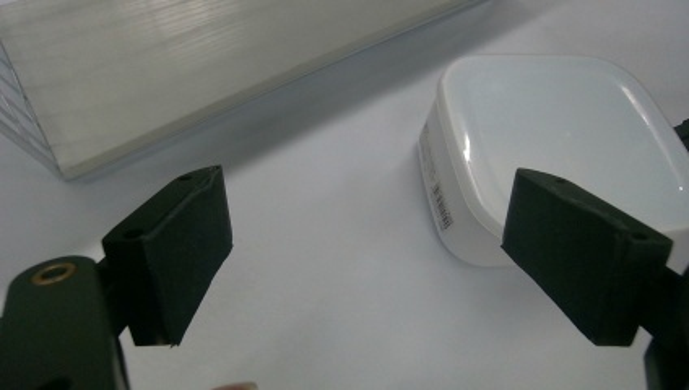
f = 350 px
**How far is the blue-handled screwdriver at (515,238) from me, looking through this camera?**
No blue-handled screwdriver visible.

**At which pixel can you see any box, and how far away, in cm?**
(551,138), 17.6 cm

